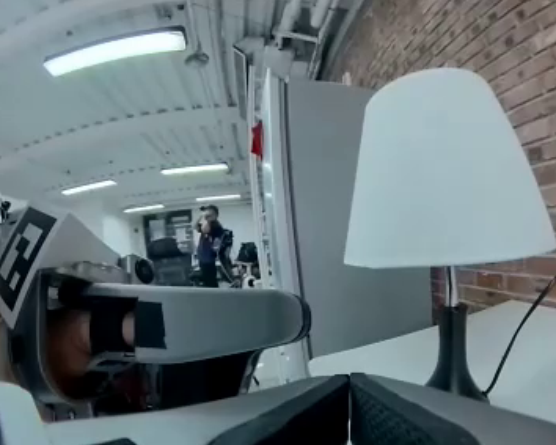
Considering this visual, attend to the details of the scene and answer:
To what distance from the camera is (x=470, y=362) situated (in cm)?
25.9

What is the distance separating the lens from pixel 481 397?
0.526 ft

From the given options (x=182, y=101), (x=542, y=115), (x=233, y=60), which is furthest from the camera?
(x=182, y=101)

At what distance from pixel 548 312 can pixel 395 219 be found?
0.60m

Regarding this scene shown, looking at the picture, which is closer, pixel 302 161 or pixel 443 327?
pixel 443 327

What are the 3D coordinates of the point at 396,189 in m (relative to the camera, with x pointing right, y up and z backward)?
(0.091, 0.028, -0.170)

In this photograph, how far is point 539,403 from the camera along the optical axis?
11.9 centimetres

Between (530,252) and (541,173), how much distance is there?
1.850ft

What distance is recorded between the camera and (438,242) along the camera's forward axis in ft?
0.44

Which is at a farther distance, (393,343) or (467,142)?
(393,343)

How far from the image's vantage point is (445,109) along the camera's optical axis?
15.1 cm

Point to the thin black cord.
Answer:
(531, 308)

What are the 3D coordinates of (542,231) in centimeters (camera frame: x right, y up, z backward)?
(18.3, 0.1, -10.2)

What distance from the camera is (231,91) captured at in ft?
10.14

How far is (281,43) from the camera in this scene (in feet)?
5.98

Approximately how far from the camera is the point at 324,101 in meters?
0.76

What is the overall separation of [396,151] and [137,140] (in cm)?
484.6

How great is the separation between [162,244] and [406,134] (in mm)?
2622
